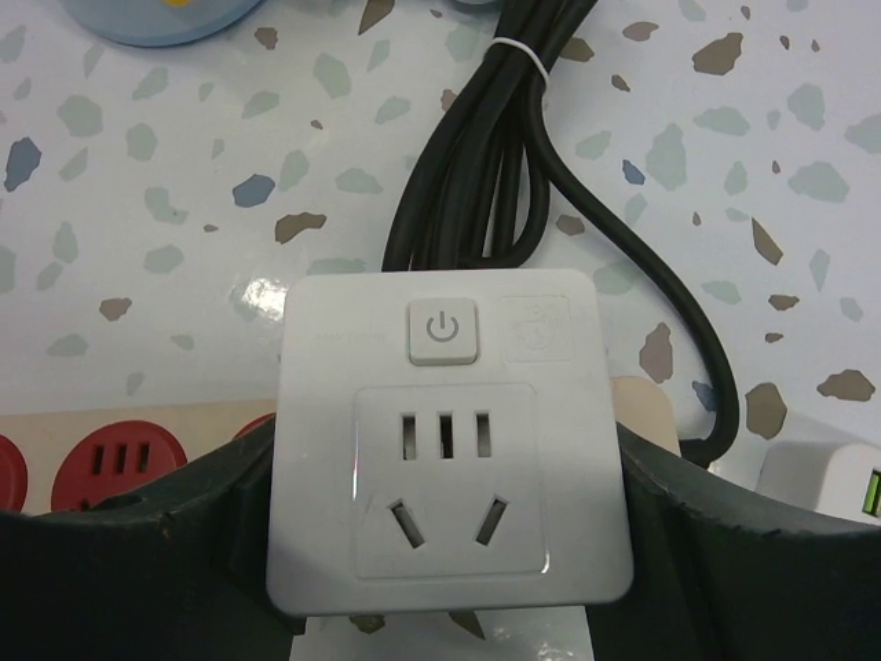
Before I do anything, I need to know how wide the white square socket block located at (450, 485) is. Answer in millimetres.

58 mm.

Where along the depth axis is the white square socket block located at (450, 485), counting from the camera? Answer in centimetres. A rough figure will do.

9 cm.

